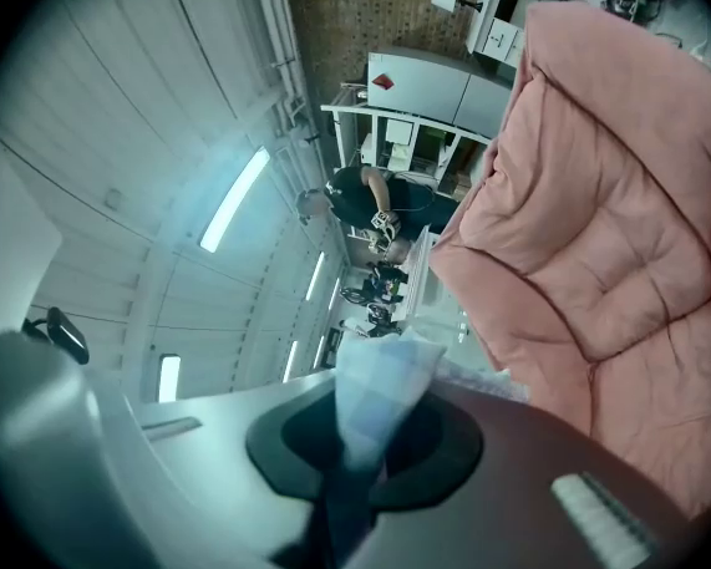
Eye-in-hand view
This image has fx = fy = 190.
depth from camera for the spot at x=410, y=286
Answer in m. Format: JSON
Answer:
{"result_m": 1.18}
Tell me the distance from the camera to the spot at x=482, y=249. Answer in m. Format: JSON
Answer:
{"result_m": 0.38}
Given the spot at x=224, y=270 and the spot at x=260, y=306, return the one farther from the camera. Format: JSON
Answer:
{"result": "spot at x=260, y=306"}
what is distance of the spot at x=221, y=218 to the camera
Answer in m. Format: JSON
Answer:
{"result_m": 1.51}
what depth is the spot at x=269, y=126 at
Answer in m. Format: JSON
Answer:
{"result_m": 1.96}
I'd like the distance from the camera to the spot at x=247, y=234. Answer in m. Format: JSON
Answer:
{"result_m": 2.44}
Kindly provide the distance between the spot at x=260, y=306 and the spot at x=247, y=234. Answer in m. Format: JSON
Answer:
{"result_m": 1.33}
